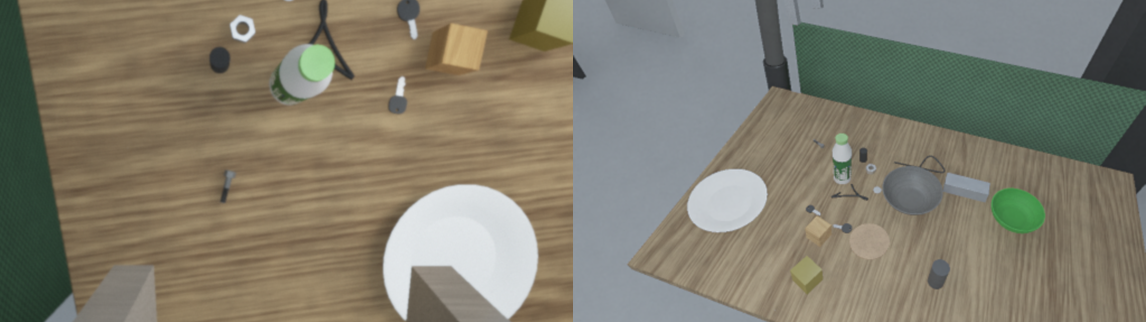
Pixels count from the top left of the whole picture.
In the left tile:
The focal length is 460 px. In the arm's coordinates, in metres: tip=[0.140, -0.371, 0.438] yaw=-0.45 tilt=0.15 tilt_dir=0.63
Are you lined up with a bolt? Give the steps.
Bolt: pixel (227, 184)
Spot straight below the gripper: (235, 180)
Offset right in the picture: about -0.010 m
Offset up in the picture: about -0.004 m
Picture right, in the arm's axes = (cos(yaw), sin(yaw)) = (cos(-0.45), sin(-0.45)) = (0.900, -0.435)
Picture up, in the arm's axes = (-sin(yaw), cos(yaw)) = (0.435, 0.900)
Move = offset right * picture right + offset up * picture up = -0.010 * (0.900, -0.435) + (-0.004) * (0.435, 0.900) = (-0.011, 0.001) m
Goal = tip + move = (0.140, -0.371) + (-0.011, 0.001) = (0.129, -0.370) m
Distance to move = sqrt((-0.011)^2 + 0.001^2) = 0.011 m
Lined up (within 0.02 m)? 0.011 < 0.02, so yes
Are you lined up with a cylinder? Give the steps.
Cylinder: pixel (219, 59)
Spot straight below the gripper: (235, 180)
Offset right in the picture: about -0.017 m
Offset up in the picture: about 0.137 m
Picture right, in the arm's axes = (cos(yaw), sin(yaw)) = (cos(-0.45), sin(-0.45)) = (0.900, -0.435)
Picture up, in the arm's axes = (-sin(yaw), cos(yaw)) = (0.435, 0.900)
Move = offset right * picture right + offset up * picture up = -0.017 * (0.900, -0.435) + 0.137 * (0.435, 0.900) = (0.044, 0.131) m
Goal = tip + move = (0.140, -0.371) + (0.044, 0.131) = (0.184, -0.240) m
Distance to move = sqrt(0.044^2 + 0.131^2) = 0.138 m
Lined up (within 0.02 m)? 0.138 >= 0.02, so no
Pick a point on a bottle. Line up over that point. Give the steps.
Bottle: pixel (302, 74)
Spot straight below the gripper: (235, 180)
Offset right in the picture: about 0.055 m
Offset up in the picture: about 0.107 m
Picture right, in the arm's axes = (cos(yaw), sin(yaw)) = (cos(-0.45), sin(-0.45)) = (0.900, -0.435)
Picture up, in the arm's axes = (-sin(yaw), cos(yaw)) = (0.435, 0.900)
Move = offset right * picture right + offset up * picture up = 0.055 * (0.900, -0.435) + 0.107 * (0.435, 0.900) = (0.096, 0.072) m
Goal = tip + move = (0.140, -0.371) + (0.096, 0.072) = (0.236, -0.299) m
Distance to move = sqrt(0.096^2 + 0.072^2) = 0.120 m
Lined up before the move (within 0.02 m)? 0.120 >= 0.02, so no
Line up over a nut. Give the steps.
Nut: pixel (245, 22)
Spot straight below the gripper: (235, 180)
Offset right in the picture: about 0.012 m
Offset up in the picture: about 0.185 m
Picture right, in the arm's axes = (cos(yaw), sin(yaw)) = (cos(-0.45), sin(-0.45)) = (0.900, -0.435)
Picture up, in the arm's axes = (-sin(yaw), cos(yaw)) = (0.435, 0.900)
Move = offset right * picture right + offset up * picture up = 0.012 * (0.900, -0.435) + 0.185 * (0.435, 0.900) = (0.091, 0.161) m
Goal = tip + move = (0.140, -0.371) + (0.091, 0.161) = (0.231, -0.210) m
Distance to move = sqrt(0.091^2 + 0.161^2) = 0.185 m
Lined up before the move (within 0.02 m)? 0.185 >= 0.02, so no
